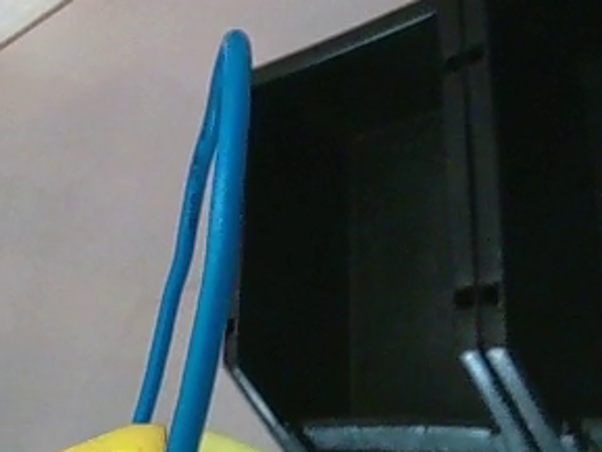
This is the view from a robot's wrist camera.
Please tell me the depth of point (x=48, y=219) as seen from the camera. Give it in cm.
about 63.8 centimetres
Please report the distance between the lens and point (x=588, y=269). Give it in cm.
about 33.1 centimetres
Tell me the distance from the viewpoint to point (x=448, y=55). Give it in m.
about 0.319 metres
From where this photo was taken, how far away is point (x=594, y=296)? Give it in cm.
about 33.0 centimetres
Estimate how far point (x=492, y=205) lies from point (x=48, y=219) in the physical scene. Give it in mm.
about 437 millimetres
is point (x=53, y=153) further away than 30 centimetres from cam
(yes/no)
yes
